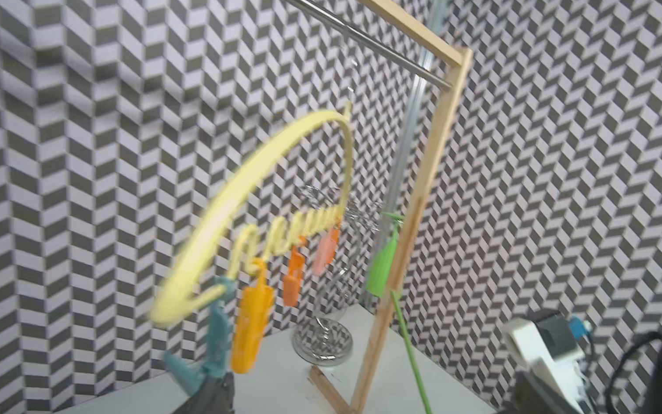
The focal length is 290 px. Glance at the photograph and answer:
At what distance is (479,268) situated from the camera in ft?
2.243

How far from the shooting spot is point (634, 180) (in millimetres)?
489

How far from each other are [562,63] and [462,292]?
51.6 cm

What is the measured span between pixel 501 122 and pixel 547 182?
0.519ft

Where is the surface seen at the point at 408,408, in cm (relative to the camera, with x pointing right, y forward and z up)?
(16.0, 58.0, -38.5)

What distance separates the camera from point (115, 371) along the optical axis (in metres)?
0.534

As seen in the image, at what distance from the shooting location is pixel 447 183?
0.732 m

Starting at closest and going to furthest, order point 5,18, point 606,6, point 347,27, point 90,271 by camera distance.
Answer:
point 347,27 → point 5,18 → point 90,271 → point 606,6

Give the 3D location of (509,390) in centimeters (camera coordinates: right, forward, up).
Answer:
(41.9, 64.3, -40.3)

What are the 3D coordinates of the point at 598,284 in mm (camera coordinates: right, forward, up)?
(526, 527, -140)

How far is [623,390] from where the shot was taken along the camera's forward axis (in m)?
0.504

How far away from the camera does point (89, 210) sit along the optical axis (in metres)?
0.453

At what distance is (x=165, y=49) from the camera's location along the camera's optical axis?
1.465ft

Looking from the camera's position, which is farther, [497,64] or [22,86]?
[497,64]

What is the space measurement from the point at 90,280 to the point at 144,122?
0.237 meters

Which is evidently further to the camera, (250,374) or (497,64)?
(497,64)

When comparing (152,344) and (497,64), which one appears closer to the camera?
(152,344)

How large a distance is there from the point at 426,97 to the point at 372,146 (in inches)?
7.33

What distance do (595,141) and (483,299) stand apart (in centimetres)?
38.8

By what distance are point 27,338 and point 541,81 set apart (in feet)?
3.171

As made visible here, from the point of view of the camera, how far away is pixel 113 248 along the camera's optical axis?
1.598 feet

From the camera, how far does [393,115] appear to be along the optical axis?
0.803 m

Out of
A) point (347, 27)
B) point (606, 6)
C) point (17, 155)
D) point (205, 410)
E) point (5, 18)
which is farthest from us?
point (606, 6)
